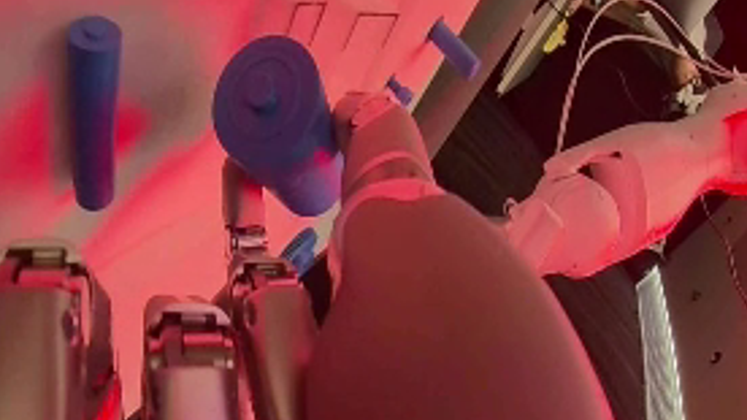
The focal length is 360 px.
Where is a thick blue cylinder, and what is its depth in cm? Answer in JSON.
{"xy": [93, 44], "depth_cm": 7.2}
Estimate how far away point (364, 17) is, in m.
0.143
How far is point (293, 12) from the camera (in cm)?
12.1
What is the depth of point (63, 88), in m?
0.084
